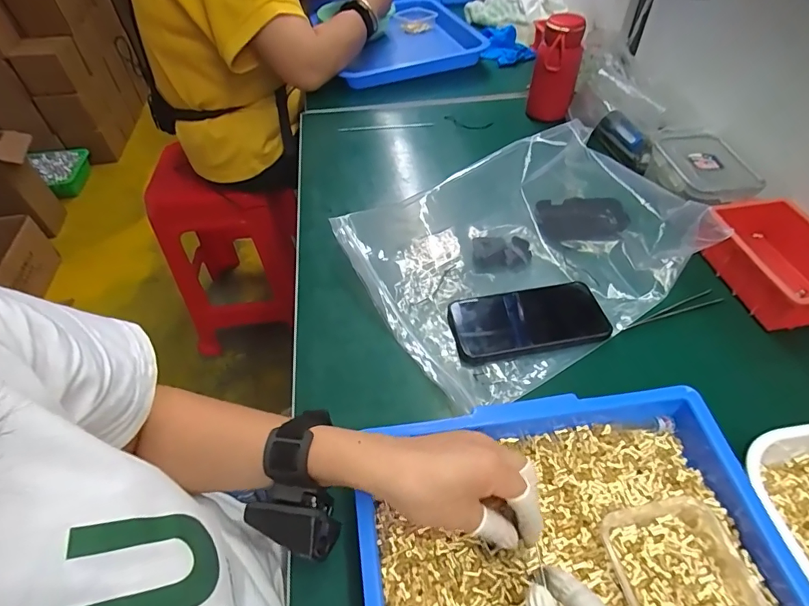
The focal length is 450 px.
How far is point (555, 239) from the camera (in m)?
0.47
